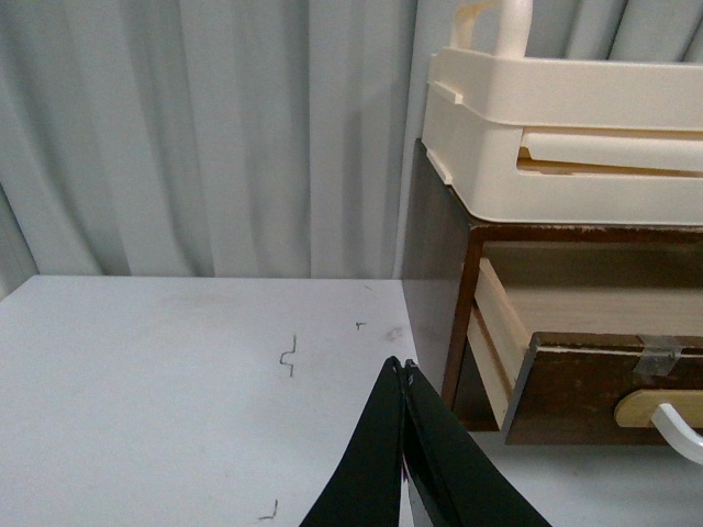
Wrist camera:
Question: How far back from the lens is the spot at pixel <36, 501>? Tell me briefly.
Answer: 36.1 cm, roughly.

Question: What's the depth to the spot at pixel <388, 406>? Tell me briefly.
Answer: Roughly 8.0 cm from the viewpoint.

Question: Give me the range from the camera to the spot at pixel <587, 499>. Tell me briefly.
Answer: Estimated at 36.9 cm.

